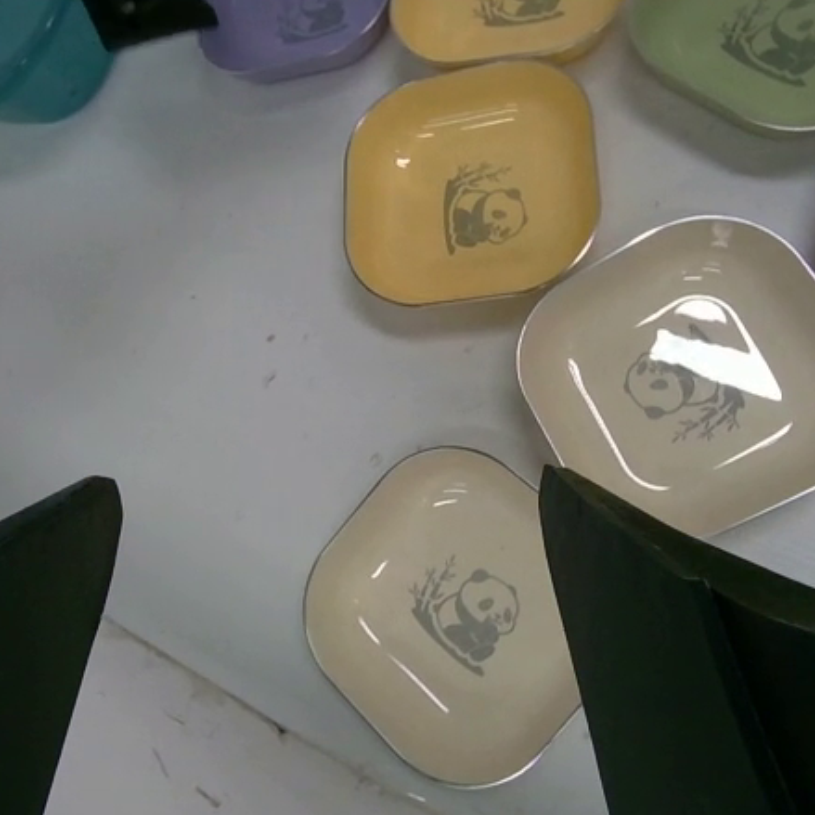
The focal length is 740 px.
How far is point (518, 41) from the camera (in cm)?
44.9
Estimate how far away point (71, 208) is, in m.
0.56
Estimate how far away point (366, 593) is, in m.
0.41
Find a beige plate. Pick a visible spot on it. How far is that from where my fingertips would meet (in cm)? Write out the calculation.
Where the fingertips would meet: at (329, 488), depth ≈ 14.9 cm
Beige plate: at (435, 633), depth ≈ 39.1 cm
Forward = object depth − fingertip depth = 39.1 − 14.9 = 24.2 cm
Right of the fingertips ≈ 4.8 cm
Down from the fingertips ≈ 10.9 cm
Straight-line distance = √(forward² + right² + down²) = √(24.2² + 4.8² + 10.9²) = 27.0 cm
